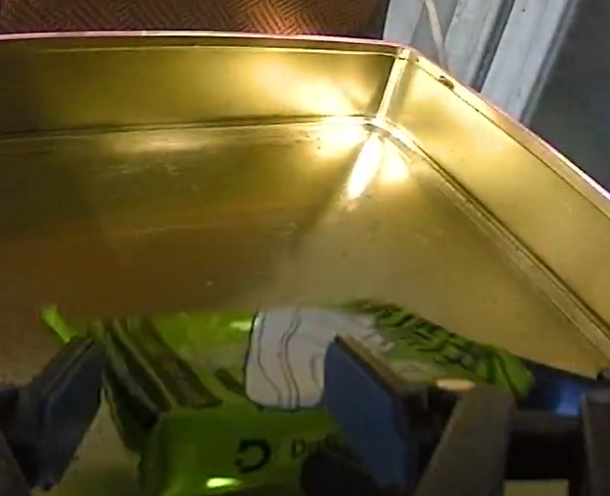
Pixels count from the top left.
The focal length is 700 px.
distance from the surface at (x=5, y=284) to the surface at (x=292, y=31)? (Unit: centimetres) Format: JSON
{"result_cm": 32.8}

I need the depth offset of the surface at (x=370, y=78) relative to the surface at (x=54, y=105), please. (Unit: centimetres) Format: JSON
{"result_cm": 10.0}

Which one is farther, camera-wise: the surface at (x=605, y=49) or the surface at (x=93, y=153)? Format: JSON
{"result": "surface at (x=605, y=49)"}

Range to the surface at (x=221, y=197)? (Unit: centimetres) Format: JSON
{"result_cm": 37.4}

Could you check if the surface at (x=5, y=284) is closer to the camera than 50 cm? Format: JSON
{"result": true}

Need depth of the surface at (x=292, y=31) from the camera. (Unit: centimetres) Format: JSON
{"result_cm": 52.1}

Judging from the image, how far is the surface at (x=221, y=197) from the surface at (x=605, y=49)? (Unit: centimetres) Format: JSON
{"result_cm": 31.6}

